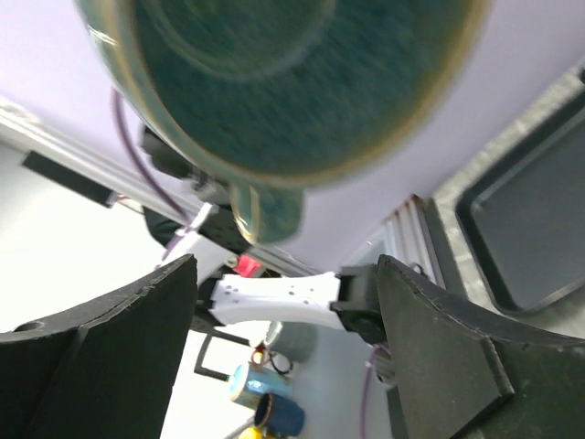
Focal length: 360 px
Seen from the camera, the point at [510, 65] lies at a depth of 55.2 cm.
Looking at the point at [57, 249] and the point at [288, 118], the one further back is the point at [57, 249].
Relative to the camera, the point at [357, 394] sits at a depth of 57.3 cm.
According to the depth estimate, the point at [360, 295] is 44.6 cm from the camera.
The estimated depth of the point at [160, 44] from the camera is 11.2 cm.
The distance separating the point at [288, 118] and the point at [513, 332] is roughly 9.3 cm.
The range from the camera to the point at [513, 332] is 7.0 cm.
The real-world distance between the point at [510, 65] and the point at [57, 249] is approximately 296.0 cm.
